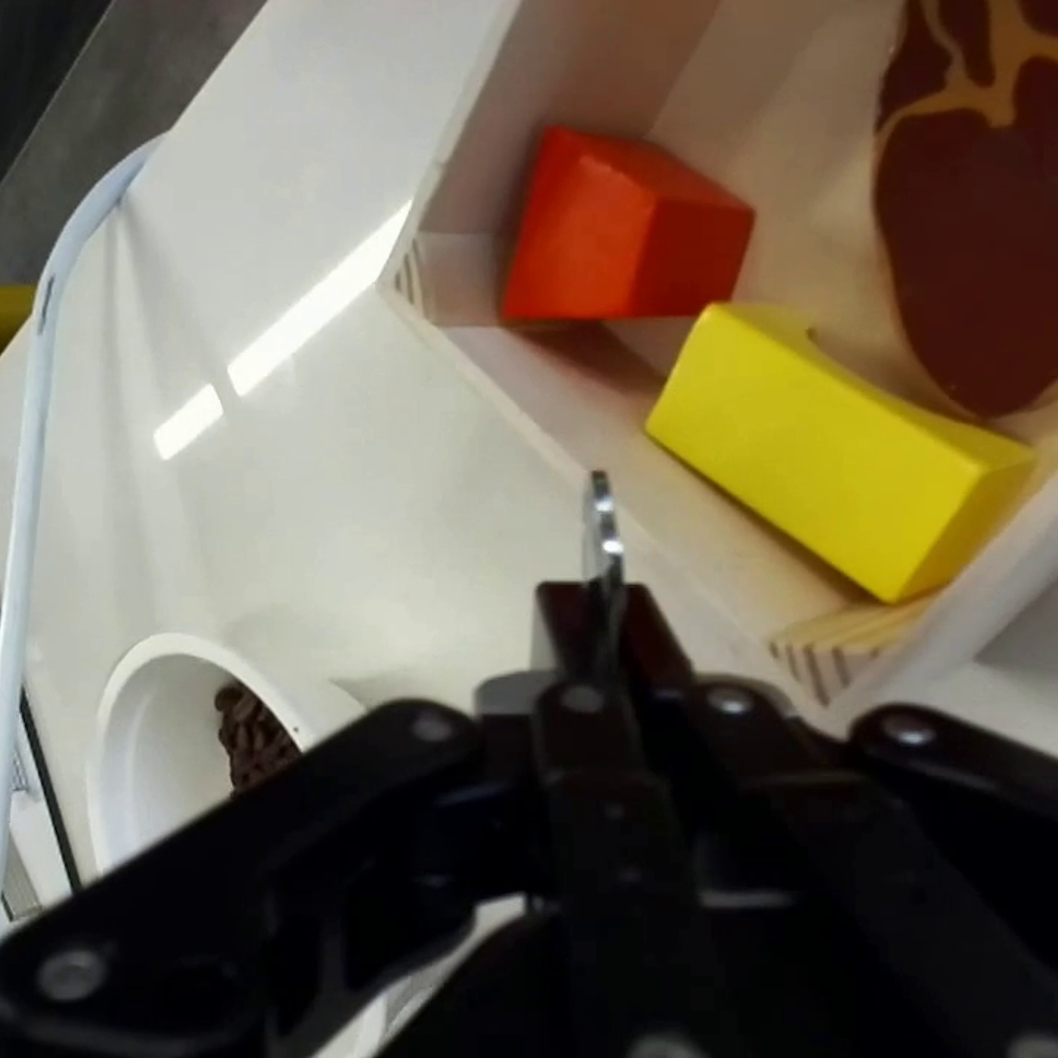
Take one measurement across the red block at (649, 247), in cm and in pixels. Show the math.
Real span ≈ 4.9 cm
Opposite edges: (522, 218), (740, 268)
Span in pixels = sqrt((740 - 522)^2 + (268 - 218)^2) = 224 px
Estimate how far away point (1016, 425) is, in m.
0.196
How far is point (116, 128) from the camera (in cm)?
207.3
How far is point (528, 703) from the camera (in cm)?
13.8
